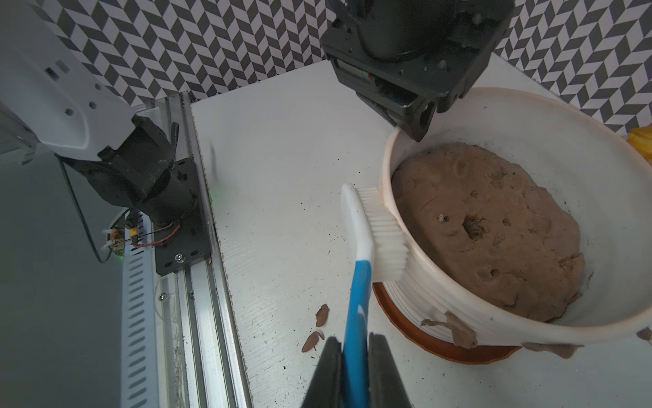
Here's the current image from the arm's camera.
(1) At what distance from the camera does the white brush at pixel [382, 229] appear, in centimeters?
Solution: 13.1
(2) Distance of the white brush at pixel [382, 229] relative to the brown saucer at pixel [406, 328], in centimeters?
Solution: 17.1
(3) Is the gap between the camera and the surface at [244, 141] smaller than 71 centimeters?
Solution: yes
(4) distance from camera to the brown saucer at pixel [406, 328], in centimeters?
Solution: 25.1
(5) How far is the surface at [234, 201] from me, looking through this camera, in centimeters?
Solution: 36.1
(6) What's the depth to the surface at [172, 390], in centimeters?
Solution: 25.0
